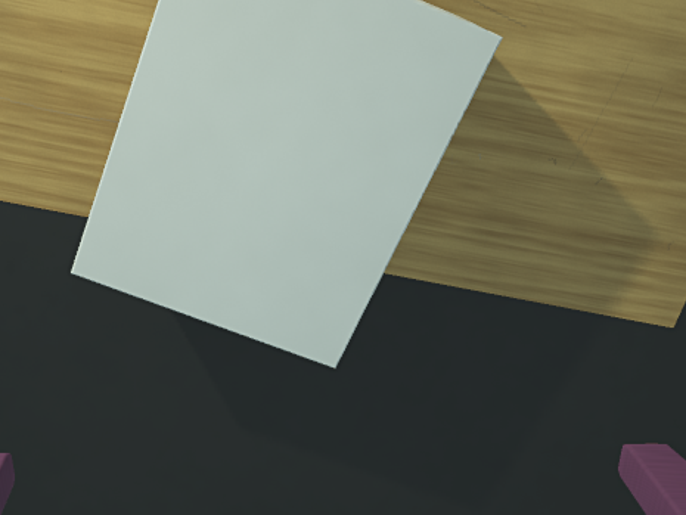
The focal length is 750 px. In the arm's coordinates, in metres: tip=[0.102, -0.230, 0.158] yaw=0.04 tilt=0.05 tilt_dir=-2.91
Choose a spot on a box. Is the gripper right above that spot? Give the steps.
Box: at (278, 154)
Spot straight below the gripper: (300, 171)
Gap right in the picture ≈ -0.008 m
Gap up in the picture ≈ 0.006 m
Picture right, in the arm's axes = (cos(yaw), sin(yaw)) = (cos(0.04), sin(0.04)) = (0.999, 0.040)
Picture up, in the arm's axes = (-sin(yaw), cos(yaw)) = (-0.040, 0.999)
Move = gap right * picture right + gap up * picture up = -0.008 * (0.999, 0.040) + 0.006 * (-0.040, 0.999) = (-0.008, 0.006) m
Goal = tip + move = (0.102, -0.230) + (-0.008, 0.006) = (0.094, -0.224) m
Distance to move = sqrt((-0.008)^2 + 0.006^2) = 0.010 m
Lined up (within 0.02 m)? 0.010 < 0.02, so yes
